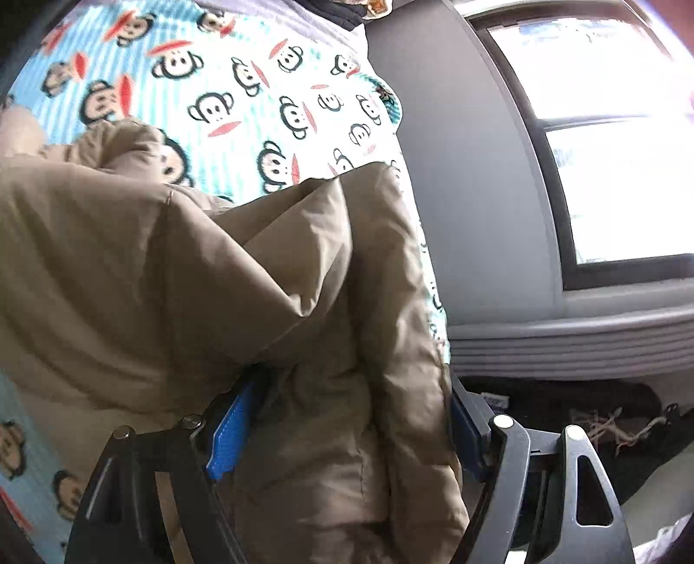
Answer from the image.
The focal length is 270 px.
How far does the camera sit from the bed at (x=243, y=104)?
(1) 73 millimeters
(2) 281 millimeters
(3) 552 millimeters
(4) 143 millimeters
2
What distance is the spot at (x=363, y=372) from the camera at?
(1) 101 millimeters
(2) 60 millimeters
1
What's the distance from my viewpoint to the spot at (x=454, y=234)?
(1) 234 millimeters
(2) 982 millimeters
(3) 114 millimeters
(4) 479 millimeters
2
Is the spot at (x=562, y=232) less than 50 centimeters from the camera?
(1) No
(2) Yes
1
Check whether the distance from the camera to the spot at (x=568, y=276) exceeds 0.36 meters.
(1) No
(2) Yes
2
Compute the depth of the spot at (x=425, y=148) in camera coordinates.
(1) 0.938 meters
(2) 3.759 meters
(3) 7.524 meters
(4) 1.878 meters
1
